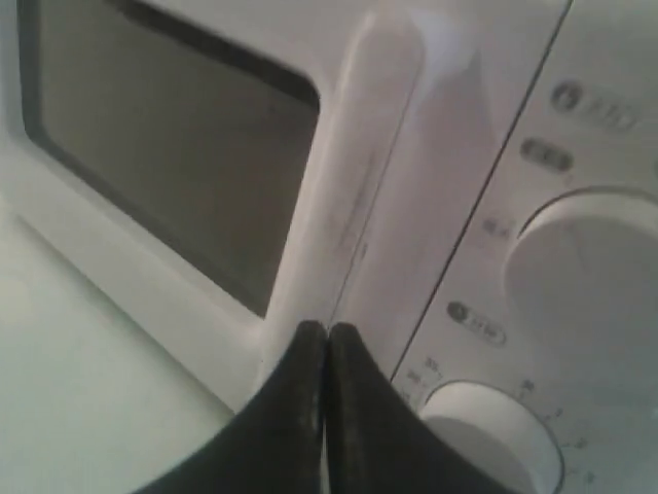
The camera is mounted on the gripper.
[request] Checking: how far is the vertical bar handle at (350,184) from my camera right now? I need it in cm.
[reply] 15.1 centimeters
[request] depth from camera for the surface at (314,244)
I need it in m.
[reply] 0.167 meters
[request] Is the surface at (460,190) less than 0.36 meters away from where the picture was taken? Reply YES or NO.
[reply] YES
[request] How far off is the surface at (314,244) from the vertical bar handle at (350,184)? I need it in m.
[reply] 0.027 meters
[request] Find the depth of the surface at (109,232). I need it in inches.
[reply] 11.9 inches
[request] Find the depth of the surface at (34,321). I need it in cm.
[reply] 31.4 centimeters
